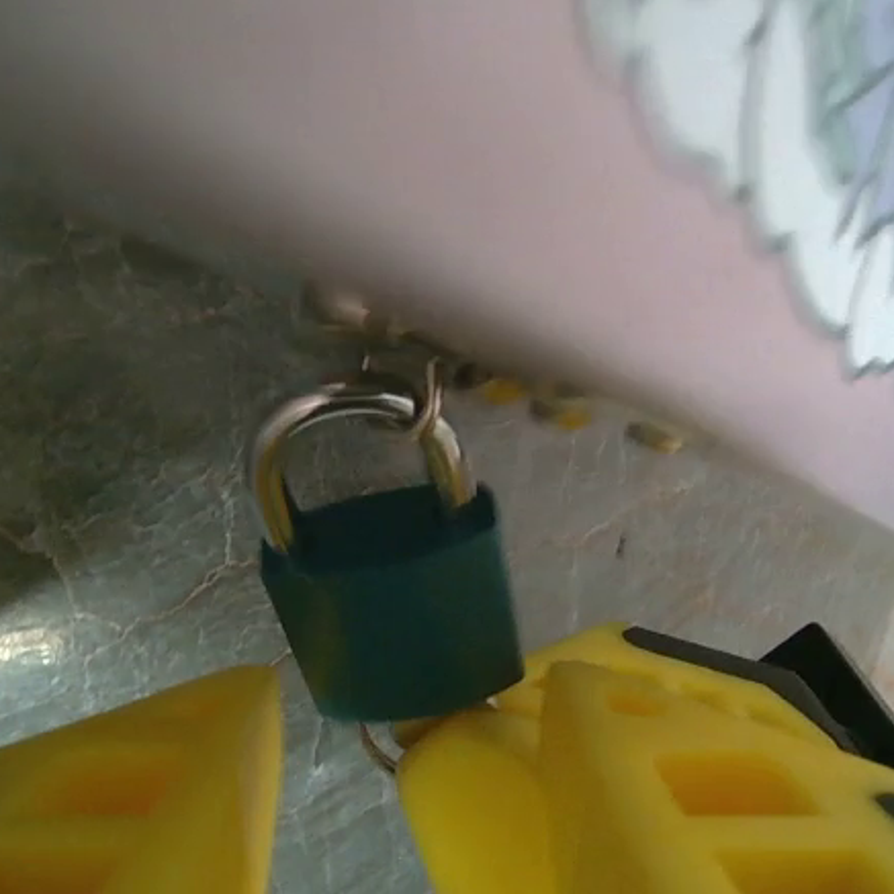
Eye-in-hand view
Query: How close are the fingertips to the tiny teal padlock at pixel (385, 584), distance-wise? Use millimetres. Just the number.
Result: 18
